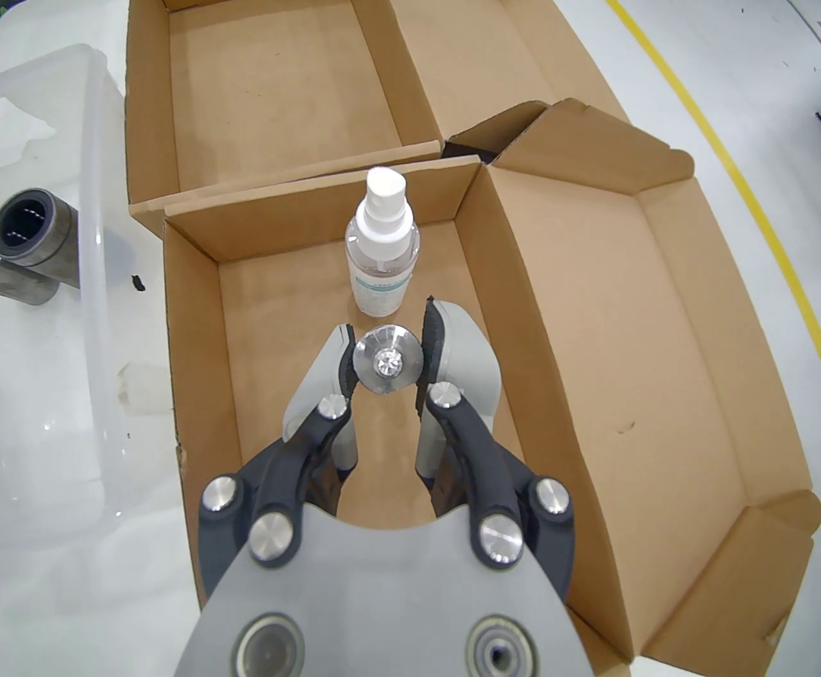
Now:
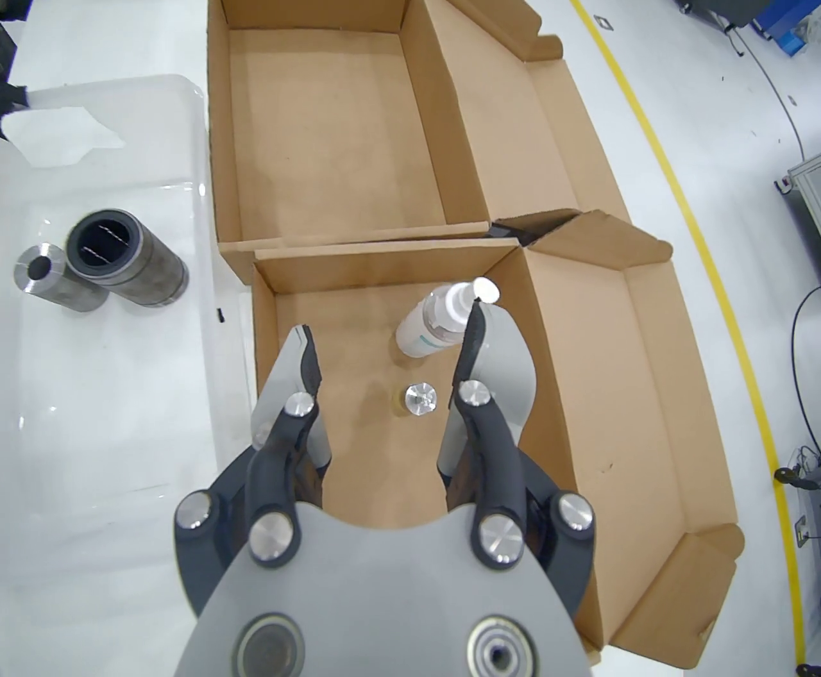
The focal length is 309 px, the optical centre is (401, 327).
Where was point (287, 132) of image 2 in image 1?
[227, 97]
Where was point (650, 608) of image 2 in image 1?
[700, 605]
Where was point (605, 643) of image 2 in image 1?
[636, 654]
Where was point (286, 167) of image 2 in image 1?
[226, 132]
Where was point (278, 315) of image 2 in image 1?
[221, 284]
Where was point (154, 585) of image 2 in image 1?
[115, 580]
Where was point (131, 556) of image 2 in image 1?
[91, 549]
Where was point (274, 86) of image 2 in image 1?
[213, 55]
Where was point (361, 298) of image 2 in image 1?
[313, 258]
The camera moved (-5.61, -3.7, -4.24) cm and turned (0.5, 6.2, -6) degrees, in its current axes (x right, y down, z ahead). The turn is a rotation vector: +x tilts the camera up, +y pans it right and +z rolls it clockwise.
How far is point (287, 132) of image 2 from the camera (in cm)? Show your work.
In image 1: (227, 97)
Lens distortion: too large to triangulate
Depth ~ 30.9 cm
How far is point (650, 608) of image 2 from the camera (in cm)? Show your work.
In image 1: (700, 605)
Lens distortion: too large to triangulate
Depth ~ 22.9 cm
